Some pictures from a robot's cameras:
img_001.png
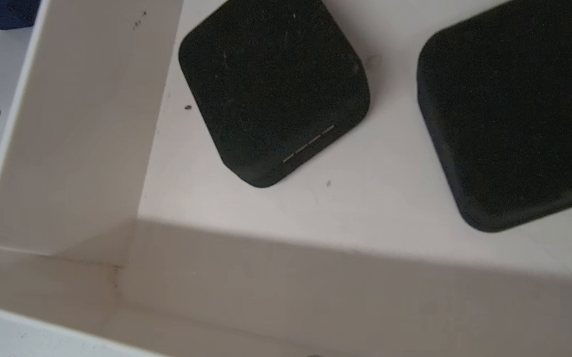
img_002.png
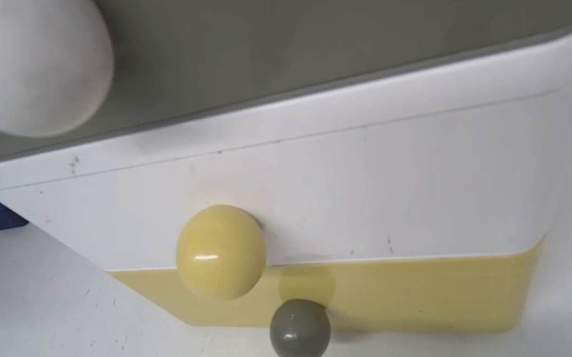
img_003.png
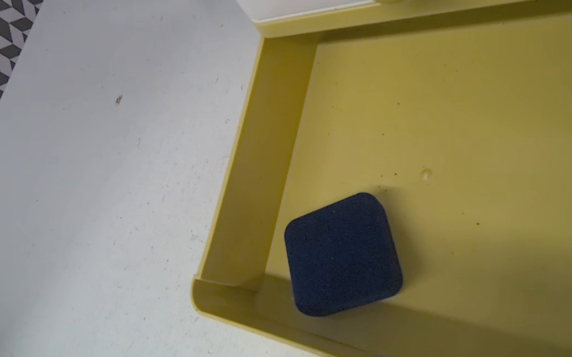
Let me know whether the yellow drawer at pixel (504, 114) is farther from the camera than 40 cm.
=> no
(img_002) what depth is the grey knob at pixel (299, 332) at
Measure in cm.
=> 15.5
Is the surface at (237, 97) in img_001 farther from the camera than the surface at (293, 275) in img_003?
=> no
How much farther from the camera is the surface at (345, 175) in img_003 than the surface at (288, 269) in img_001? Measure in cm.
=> 9.8
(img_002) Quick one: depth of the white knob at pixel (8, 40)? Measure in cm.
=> 6.0
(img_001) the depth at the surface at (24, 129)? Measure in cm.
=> 11.7
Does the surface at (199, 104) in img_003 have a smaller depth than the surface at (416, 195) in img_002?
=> no
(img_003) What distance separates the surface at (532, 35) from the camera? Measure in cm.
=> 20.7
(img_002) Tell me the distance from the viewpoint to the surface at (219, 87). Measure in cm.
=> 8.5
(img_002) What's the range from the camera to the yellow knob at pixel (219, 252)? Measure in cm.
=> 11.1
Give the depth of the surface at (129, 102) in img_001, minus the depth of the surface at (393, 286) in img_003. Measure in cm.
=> -2.3
